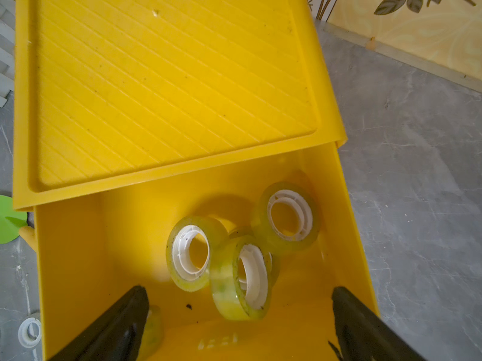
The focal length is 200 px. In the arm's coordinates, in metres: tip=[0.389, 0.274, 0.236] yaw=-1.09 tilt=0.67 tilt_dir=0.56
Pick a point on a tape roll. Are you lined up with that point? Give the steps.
Tape roll: at (189, 277)
Where the gripper would land if it went straight down: (238, 285)
Gap right in the image ≈ -0.036 m
Gap up in the image ≈ -0.002 m
Image right, in the arm's axes = (cos(yaw), sin(yaw)) = (cos(-1.09), sin(-1.09)) = (0.462, -0.887)
Image up, in the arm's axes = (-sin(yaw), cos(yaw)) = (0.887, 0.462)
Move = gap right × image right + gap up × image up = -0.036 × (0.462, -0.887) + (-0.002) × (0.887, 0.462) = (-0.018, 0.031) m
New position = tip + move = (0.389, 0.274) + (-0.018, 0.031) = (0.371, 0.305) m
Length of the move = √((-0.018)² + 0.031²) = 0.036 m
Lined up (within 0.02 m)? 0.036 ≥ 0.02, so no
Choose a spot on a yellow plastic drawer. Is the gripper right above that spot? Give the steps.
Yellow plastic drawer: at (159, 88)
Where the gripper would land if it went straight down: (238, 285)
Gap right in the image ≈ -0.044 m
Gap up in the image ≈ 0.102 m
Image right, in the arm's axes = (cos(yaw), sin(yaw)) = (cos(-1.09), sin(-1.09)) = (0.462, -0.887)
Image up, in the arm's axes = (-sin(yaw), cos(yaw)) = (0.887, 0.462)
Move = gap right × image right + gap up × image up = -0.044 × (0.462, -0.887) + 0.102 × (0.887, 0.462) = (0.070, 0.086) m
New position = tip + move = (0.389, 0.274) + (0.070, 0.086) = (0.459, 0.360) m
Length of the move = √(0.070² + 0.086²) = 0.111 m
Lined up (within 0.02 m)? 0.111 ≥ 0.02, so no
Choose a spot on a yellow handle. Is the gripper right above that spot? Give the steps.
Yellow handle: at (27, 231)
Where the gripper would land if it went straight down: (238, 285)
Gap right in the image ≈ -0.351 m
Gap up in the image ≈ 0.023 m
Image right, in the arm's axes = (cos(yaw), sin(yaw)) = (cos(-1.09), sin(-1.09)) = (0.462, -0.887)
Image up, in the arm's axes = (-sin(yaw), cos(yaw)) = (0.887, 0.462)
Move = gap right × image right + gap up × image up = -0.351 × (0.462, -0.887) + 0.023 × (0.887, 0.462) = (-0.142, 0.322) m
New position = tip + move = (0.389, 0.274) + (-0.142, 0.322) = (0.247, 0.596) m
Length of the move = √((-0.142)² + 0.322²) = 0.352 m
Lined up (within 0.02 m)? 0.352 ≥ 0.02, so no
